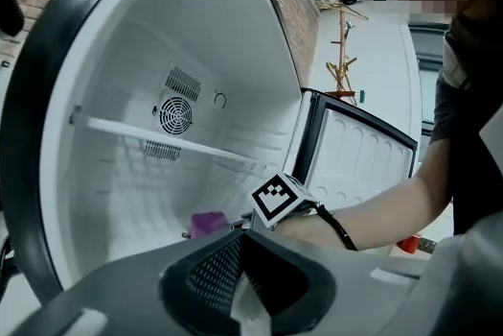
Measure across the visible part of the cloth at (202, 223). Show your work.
Actual size ~ 8.5 cm
Edges: (188, 229), (224, 214)
Size in pixels = sqrt((224 - 188)**2 + (229 - 214)**2) = 39 px
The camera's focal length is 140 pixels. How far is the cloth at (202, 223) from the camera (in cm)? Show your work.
Distance = focal length * actual size / size in pixels = 140 * 8.5 / 39 = 30.5 cm
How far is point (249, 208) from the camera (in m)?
0.370
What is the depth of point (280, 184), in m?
0.198
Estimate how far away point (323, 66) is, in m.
1.340
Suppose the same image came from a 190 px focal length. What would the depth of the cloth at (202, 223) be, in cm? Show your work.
Distance = focal length * actual size / size in pixels = 190 * 8.5 / 39 = 41.4 cm
